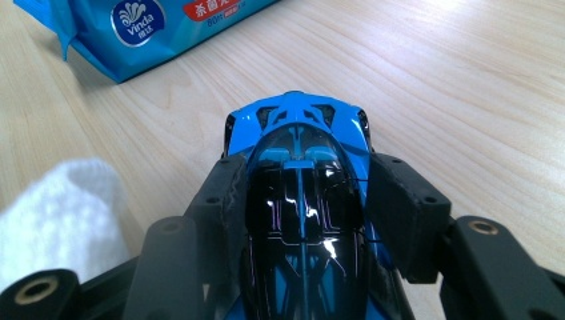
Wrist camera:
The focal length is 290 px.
Query: Compute the depth of pixel (175, 46) in camera coordinates. Use centimetres.
Result: 20.4 cm
Query: Compute the depth of pixel (497, 80) in camera coordinates. Use centimetres.
Result: 17.4 cm
Query: Compute the depth of pixel (168, 146) in camera coordinates. Use centimetres.
Result: 16.3 cm
